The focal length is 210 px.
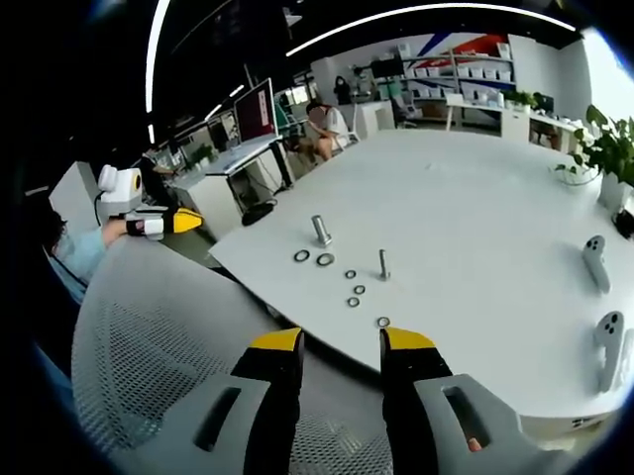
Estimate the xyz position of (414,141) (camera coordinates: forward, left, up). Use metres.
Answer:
(0.856, -0.386, 0.450)

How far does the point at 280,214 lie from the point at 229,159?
0.392 m

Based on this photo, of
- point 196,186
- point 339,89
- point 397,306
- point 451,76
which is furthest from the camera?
point 339,89

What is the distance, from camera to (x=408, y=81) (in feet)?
11.109

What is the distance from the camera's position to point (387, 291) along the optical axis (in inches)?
12.15

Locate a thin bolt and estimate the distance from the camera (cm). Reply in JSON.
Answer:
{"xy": [383, 263], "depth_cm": 30.4}

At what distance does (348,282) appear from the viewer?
345mm

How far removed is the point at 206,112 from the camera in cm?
350.8

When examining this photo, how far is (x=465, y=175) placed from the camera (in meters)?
0.515

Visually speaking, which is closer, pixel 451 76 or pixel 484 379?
pixel 484 379

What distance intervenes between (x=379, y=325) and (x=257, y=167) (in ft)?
7.688

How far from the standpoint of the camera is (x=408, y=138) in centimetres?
90.9

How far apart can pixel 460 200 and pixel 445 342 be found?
349 mm

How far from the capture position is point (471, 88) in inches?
103.21

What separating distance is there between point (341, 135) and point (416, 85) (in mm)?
2979

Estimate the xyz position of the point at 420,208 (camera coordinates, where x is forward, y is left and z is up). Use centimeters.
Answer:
(44.8, -20.2, 6.6)

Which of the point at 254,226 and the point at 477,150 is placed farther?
the point at 477,150

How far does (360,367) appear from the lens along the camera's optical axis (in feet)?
0.773
